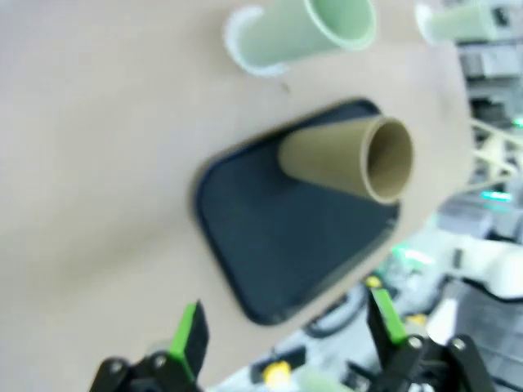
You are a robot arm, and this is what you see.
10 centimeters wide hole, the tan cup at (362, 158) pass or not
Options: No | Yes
Yes
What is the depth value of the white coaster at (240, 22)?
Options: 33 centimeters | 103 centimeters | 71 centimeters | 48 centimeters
33 centimeters
